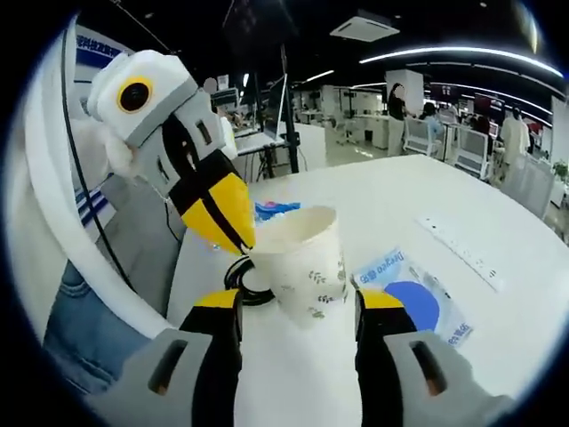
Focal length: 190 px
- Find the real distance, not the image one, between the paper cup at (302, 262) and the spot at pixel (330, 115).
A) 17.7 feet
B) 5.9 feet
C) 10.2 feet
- A
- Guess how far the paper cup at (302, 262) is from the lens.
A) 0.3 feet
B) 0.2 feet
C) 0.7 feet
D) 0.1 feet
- A
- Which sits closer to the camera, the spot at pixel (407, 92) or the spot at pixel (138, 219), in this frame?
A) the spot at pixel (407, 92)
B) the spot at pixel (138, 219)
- B
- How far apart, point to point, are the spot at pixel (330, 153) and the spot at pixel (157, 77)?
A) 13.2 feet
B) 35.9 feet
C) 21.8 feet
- A
